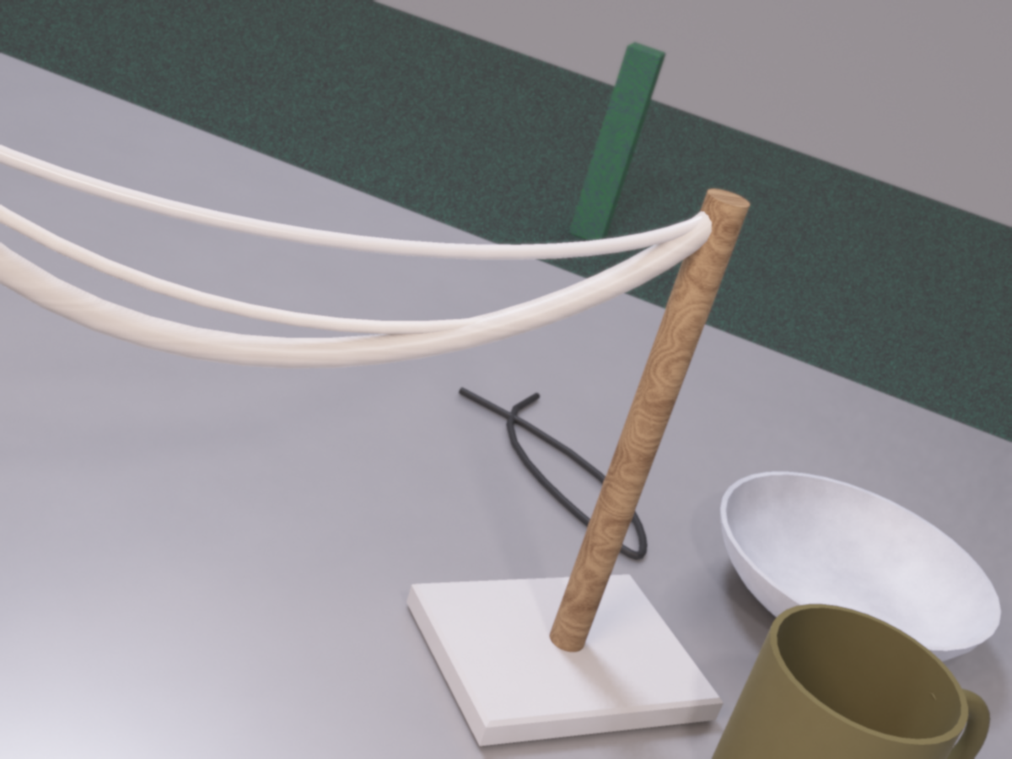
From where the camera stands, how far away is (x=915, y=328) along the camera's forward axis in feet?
11.888

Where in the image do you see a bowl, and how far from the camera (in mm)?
[855, 558], 795 mm

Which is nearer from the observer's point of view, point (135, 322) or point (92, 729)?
point (135, 322)

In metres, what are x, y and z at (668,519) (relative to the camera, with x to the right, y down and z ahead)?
(0.100, 0.086, 0.795)

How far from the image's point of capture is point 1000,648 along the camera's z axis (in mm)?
766

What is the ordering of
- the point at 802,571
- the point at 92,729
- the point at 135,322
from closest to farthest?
the point at 135,322
the point at 92,729
the point at 802,571

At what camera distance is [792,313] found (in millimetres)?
3463

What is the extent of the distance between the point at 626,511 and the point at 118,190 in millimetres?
275

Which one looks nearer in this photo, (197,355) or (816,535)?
(197,355)

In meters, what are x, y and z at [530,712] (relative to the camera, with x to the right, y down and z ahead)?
(0.011, 0.150, 0.582)

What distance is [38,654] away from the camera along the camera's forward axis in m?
0.552

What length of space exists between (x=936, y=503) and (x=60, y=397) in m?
0.592

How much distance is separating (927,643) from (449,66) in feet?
14.206

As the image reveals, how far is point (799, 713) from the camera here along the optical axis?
524 mm

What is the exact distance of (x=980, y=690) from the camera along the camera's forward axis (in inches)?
28.40

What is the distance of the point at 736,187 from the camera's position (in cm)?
441.6

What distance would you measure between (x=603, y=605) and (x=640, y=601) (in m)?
0.024

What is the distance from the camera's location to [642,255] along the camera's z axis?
53.0cm
